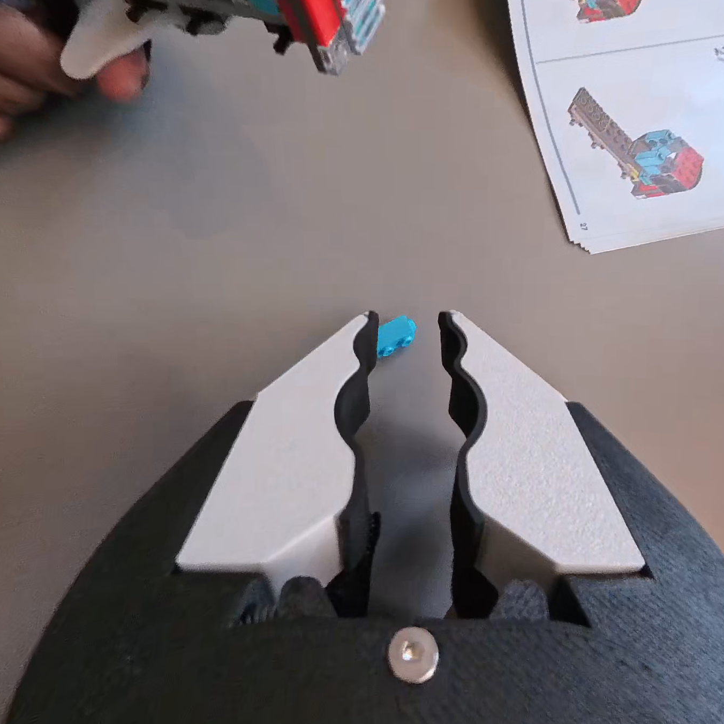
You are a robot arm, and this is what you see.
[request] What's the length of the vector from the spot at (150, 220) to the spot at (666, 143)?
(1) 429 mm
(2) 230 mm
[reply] 2
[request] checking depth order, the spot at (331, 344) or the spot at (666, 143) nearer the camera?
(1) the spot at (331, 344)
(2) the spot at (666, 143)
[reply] 1
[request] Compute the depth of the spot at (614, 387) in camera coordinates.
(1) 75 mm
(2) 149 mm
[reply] 2
